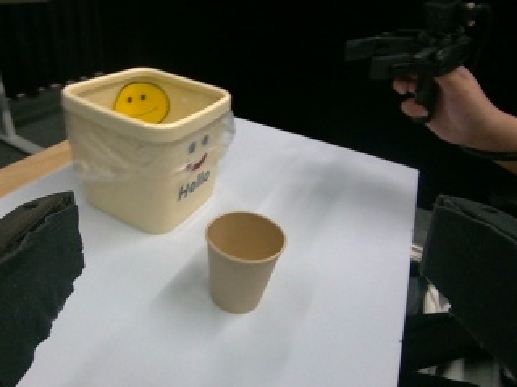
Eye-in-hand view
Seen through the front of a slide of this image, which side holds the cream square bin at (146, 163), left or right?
left
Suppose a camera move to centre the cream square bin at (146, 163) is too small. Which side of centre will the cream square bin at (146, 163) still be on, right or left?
left
